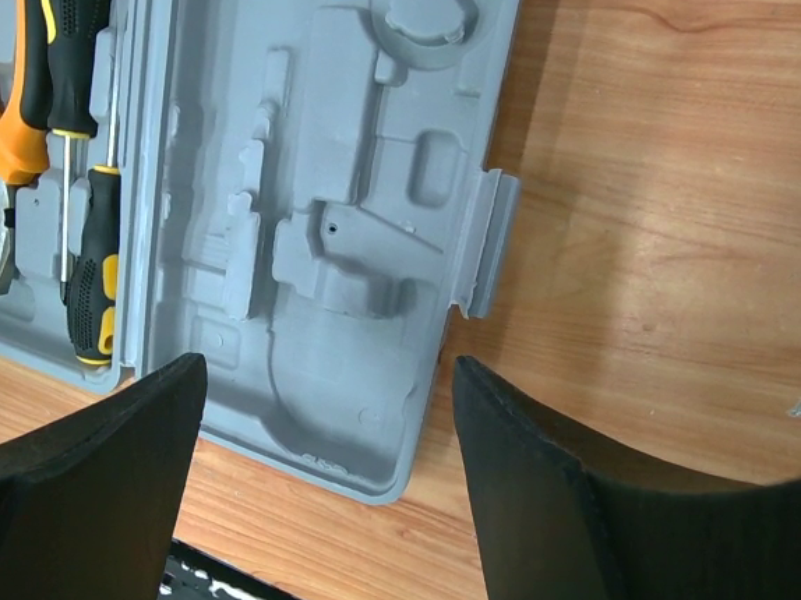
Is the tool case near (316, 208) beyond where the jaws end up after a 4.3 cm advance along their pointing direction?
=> Yep.
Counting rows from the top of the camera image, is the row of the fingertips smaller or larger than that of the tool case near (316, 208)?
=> Larger.
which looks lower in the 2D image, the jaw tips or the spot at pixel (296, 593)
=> The spot at pixel (296, 593).
